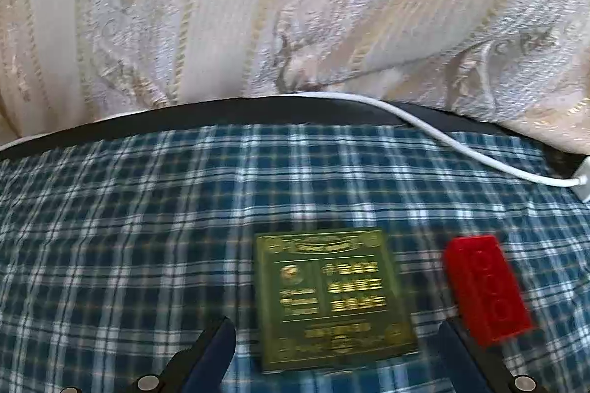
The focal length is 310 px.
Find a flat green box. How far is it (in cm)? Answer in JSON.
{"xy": [334, 297], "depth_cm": 13.9}
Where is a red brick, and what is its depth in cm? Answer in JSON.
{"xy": [486, 288], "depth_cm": 15.2}
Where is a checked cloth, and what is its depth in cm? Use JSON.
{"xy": [83, 297], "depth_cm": 13.6}
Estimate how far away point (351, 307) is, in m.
0.137
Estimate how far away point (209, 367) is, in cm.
8.5
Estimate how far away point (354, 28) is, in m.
0.207
